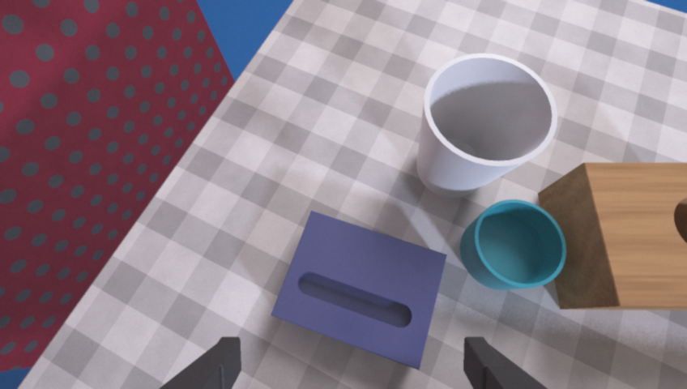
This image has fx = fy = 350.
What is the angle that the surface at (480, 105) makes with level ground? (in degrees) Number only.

82

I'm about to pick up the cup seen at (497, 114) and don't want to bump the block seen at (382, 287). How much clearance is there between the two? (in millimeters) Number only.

45

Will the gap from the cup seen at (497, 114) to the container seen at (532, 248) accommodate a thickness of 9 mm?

yes

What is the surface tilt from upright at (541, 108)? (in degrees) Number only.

8

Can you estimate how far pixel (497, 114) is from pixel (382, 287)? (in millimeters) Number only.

139

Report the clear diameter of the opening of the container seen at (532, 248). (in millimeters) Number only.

51

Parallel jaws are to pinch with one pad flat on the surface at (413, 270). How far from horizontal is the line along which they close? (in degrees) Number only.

90

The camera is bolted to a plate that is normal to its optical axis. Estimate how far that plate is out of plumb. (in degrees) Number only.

70

